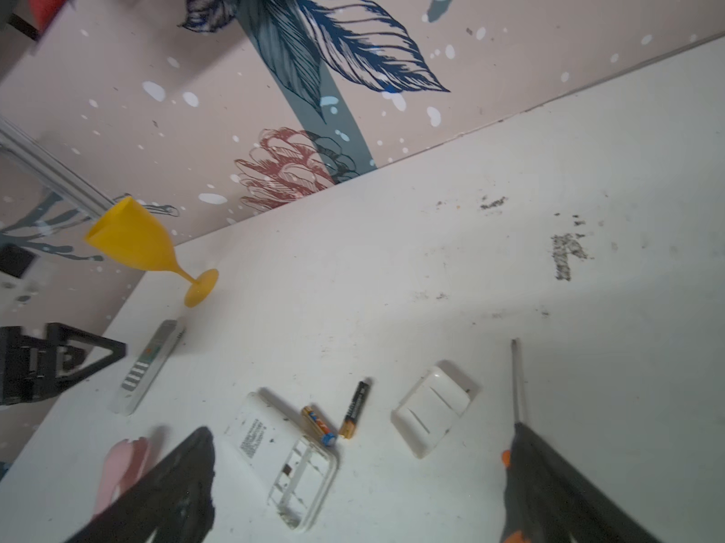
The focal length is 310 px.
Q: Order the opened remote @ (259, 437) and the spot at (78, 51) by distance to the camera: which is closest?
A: opened remote @ (259, 437)
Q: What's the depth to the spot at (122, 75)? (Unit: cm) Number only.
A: 48.7
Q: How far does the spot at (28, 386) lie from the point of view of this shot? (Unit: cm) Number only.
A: 28.4
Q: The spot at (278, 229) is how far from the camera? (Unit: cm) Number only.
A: 52.3
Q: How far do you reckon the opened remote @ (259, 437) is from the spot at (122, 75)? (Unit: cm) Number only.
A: 56.6
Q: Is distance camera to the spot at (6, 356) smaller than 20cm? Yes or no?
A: no
